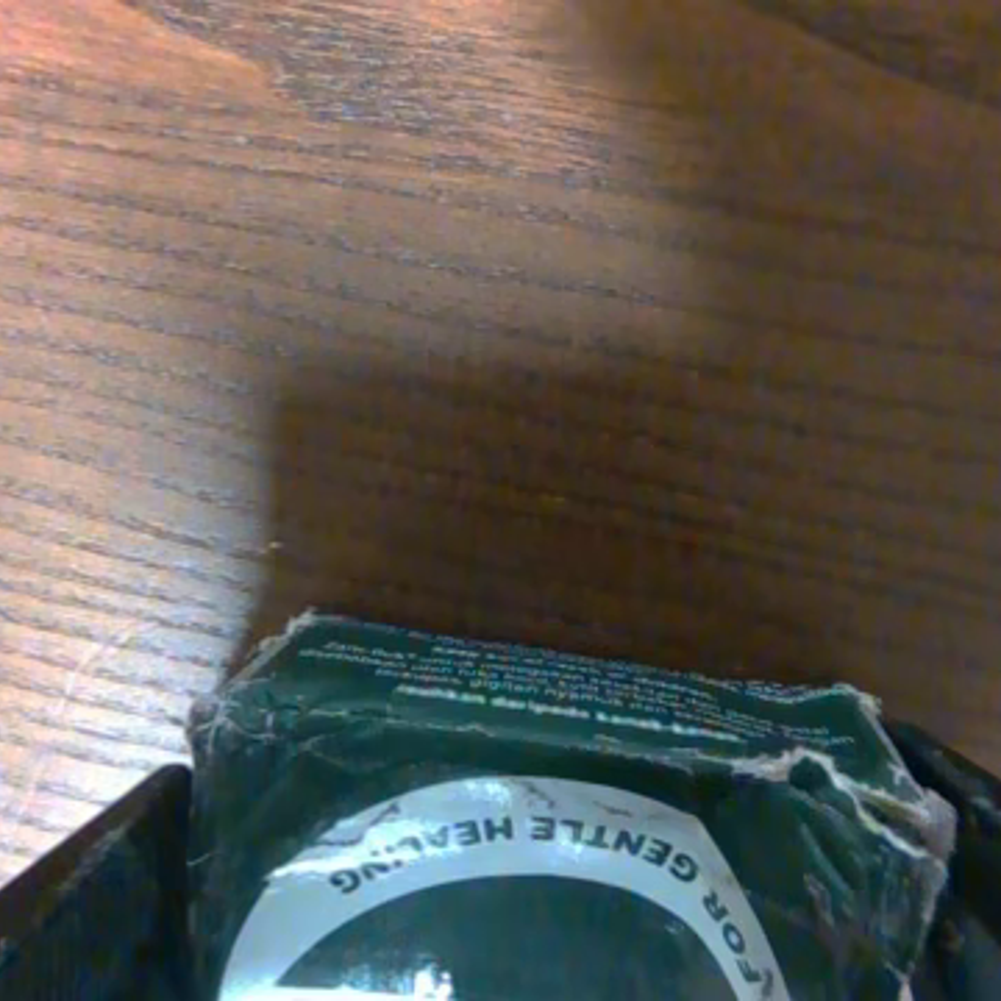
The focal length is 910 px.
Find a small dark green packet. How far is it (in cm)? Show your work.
Position in the image: (510, 821)
Opposite edges: (196, 807), (949, 807)
Size in pixels = 949 - 196 = 753 px
True size: about 6.5 cm
Depth = focal length * true size / size in pixels = 910 * 6.5 / 753 = 7.9 cm
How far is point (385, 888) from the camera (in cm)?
7.6
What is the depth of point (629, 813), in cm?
7.6
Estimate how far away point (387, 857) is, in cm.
7.6
